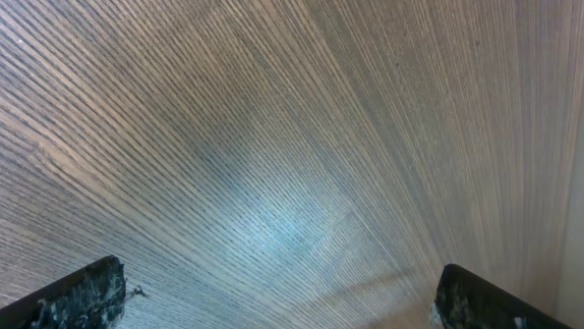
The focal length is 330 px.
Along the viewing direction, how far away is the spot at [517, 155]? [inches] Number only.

13.5

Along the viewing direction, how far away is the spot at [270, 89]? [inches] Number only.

6.7

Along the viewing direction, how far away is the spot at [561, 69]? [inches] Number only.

12.3

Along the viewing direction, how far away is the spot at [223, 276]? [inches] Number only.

8.2

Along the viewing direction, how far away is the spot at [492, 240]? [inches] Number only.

16.0

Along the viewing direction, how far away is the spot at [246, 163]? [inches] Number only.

7.1

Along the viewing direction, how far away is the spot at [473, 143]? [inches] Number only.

11.4

